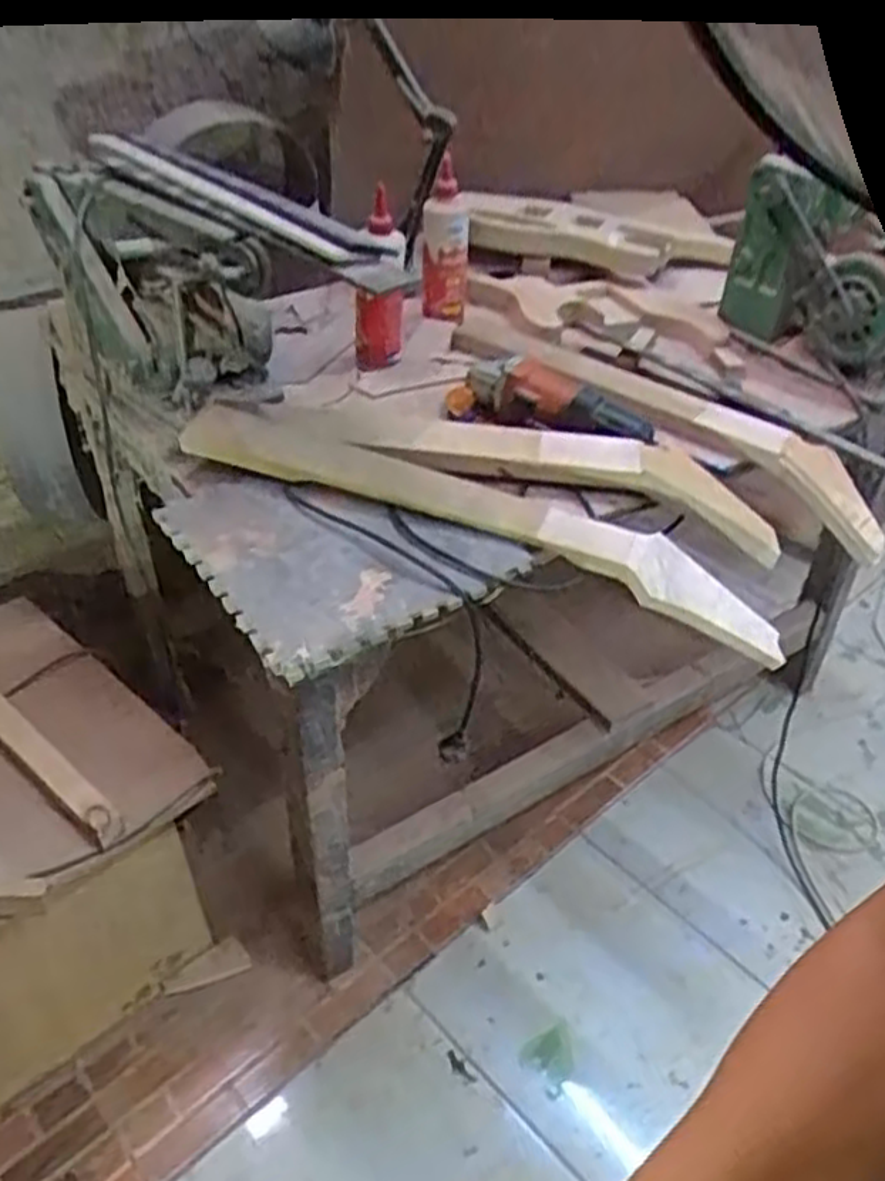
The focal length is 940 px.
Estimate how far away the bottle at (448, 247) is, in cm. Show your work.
Opposite edges: (447, 149), (446, 321)
True size ≈ 26.4 cm
Size in the image = √((447 − 446)² + (321 − 149)²) = 172 px
Distance = focal length × true size ÷ size in the image = 940 × 26.4 ÷ 172 = 144.3 cm
